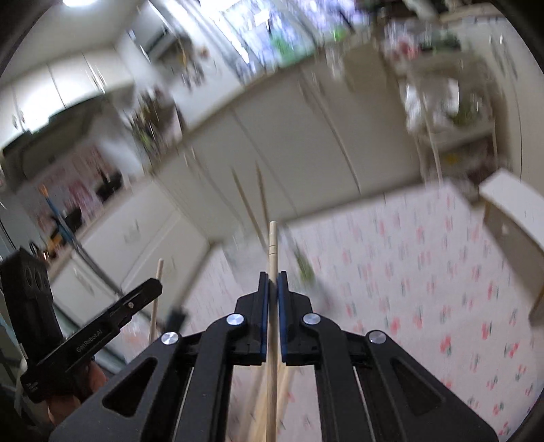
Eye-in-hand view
Which is closest to the camera between the spot at pixel 442,233 and the spot at pixel 207,163?
the spot at pixel 442,233
Estimate the camera's range to the spot at pixel 300,257.
approx. 9.2 in
Estimate the distance from the camera to the spot at pixel 106,242.
approx. 34.6 in
